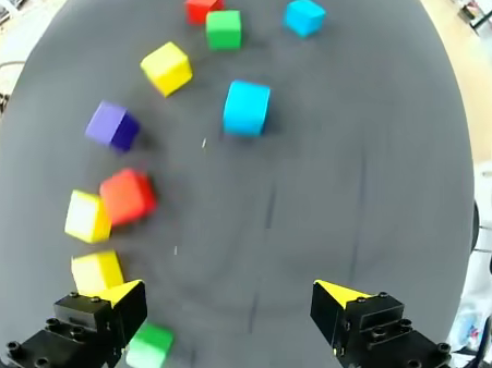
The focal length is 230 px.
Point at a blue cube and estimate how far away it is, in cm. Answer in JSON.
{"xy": [248, 99], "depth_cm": 15.5}
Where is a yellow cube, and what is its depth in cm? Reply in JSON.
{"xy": [166, 66], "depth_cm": 15.6}
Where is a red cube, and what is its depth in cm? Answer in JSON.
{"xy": [127, 194], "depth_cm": 15.0}
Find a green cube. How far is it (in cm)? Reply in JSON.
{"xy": [224, 25], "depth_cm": 16.1}
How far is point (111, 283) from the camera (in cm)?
15.3
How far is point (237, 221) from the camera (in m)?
0.180
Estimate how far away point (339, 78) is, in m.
0.189
